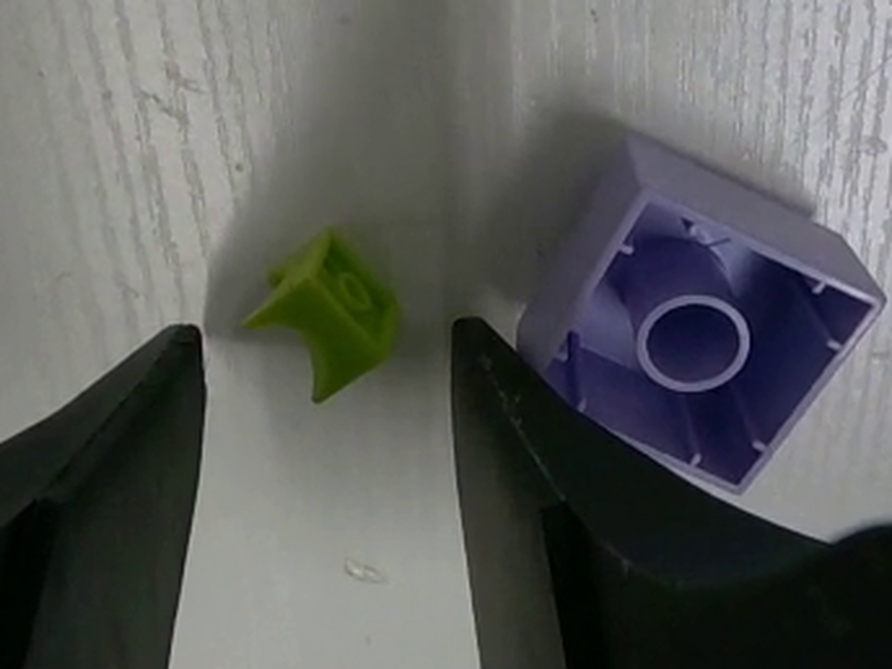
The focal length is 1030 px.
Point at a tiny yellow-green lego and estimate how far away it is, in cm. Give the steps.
Pixel: (330, 312)
Edge pixels: (278, 267), (375, 368)
Size in pixels = √((375 - 278)² + (368 - 267)²) = 140 px
True size ≈ 2.0 cm
Distance = focal length · true size / size in pixels = 1030 · 2.0 / 140 = 14.7 cm
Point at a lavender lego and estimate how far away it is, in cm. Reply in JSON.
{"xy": [701, 335], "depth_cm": 12.7}
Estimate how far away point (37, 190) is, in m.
0.150
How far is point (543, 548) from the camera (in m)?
0.070
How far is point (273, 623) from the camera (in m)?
0.176
